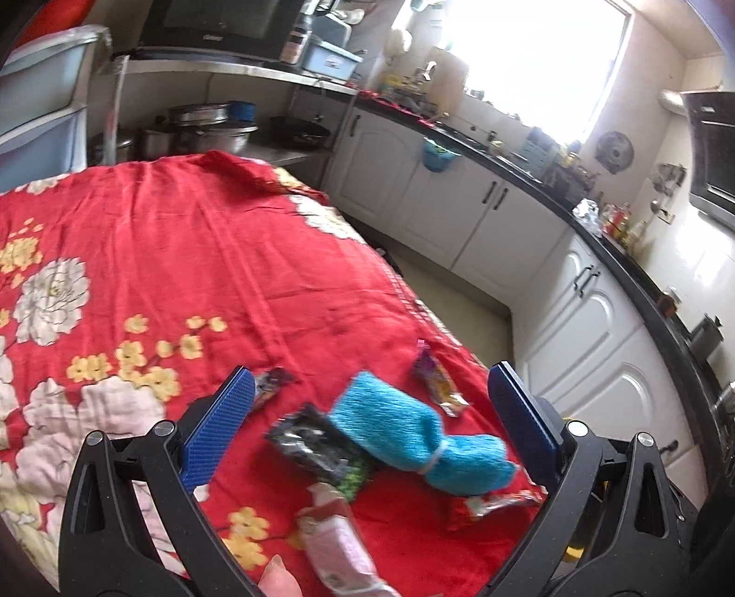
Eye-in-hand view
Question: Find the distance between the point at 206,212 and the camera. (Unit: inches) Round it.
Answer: Looks like 13 inches.

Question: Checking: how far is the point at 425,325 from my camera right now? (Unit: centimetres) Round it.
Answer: 35 centimetres or so.

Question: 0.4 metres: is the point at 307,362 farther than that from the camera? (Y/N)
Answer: N.

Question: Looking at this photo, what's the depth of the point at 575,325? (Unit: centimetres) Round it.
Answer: Somewhere near 82 centimetres.

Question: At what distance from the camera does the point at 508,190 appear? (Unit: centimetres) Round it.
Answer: It's about 119 centimetres away.

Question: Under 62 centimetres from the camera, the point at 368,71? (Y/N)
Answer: N.

